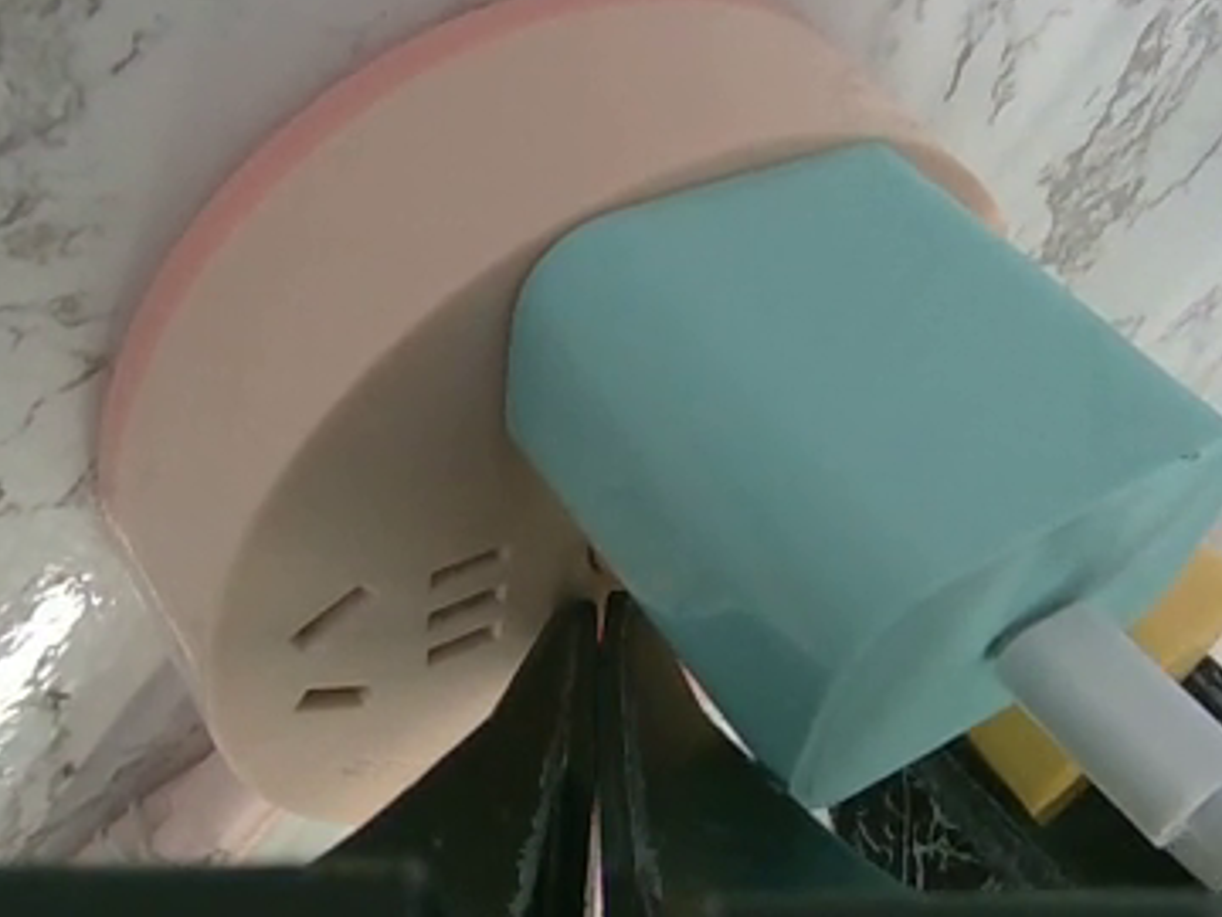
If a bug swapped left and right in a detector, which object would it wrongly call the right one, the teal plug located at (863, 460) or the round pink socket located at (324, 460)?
the round pink socket
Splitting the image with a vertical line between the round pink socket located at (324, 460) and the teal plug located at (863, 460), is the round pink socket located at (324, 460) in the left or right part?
left
